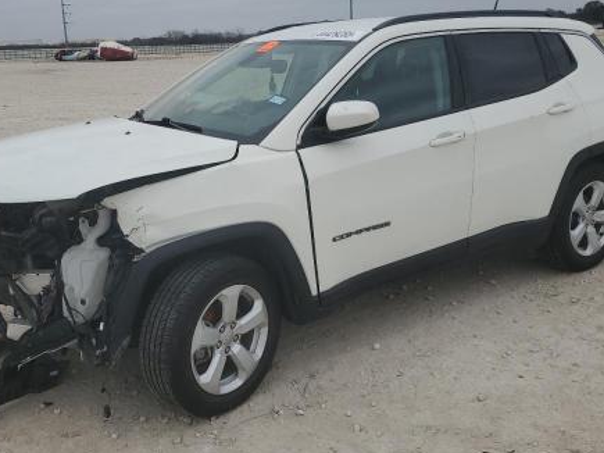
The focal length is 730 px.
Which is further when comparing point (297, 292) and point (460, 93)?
point (460, 93)

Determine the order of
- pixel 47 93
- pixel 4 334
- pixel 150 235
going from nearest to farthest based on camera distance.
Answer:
1. pixel 150 235
2. pixel 4 334
3. pixel 47 93

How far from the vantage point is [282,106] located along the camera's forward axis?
3.82m

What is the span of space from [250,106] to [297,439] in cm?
177

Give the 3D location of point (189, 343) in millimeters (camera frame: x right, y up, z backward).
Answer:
(-515, -536, -3330)

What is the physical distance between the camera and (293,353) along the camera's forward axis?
4.26 metres

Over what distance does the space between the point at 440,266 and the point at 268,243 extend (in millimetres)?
1301

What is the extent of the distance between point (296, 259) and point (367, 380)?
0.83m

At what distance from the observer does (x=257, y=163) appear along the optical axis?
3519mm

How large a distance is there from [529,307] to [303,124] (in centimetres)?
213

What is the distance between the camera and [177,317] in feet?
10.7

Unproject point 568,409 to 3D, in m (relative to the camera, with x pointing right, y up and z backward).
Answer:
(1.30, -0.89, -3.63)

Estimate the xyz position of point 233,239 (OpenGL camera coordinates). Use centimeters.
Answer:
(-32, -6, -342)

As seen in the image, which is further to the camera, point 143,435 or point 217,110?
point 217,110

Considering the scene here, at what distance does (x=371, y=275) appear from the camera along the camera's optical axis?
13.1ft

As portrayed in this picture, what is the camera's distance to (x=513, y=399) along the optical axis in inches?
147

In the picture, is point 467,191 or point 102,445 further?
point 467,191

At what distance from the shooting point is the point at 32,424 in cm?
358

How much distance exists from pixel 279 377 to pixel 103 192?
59.3 inches

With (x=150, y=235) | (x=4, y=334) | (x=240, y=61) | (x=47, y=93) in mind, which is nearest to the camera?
(x=150, y=235)

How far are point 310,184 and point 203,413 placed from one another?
1228 mm

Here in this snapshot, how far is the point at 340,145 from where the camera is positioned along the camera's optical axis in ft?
12.4

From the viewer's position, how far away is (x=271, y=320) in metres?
3.71
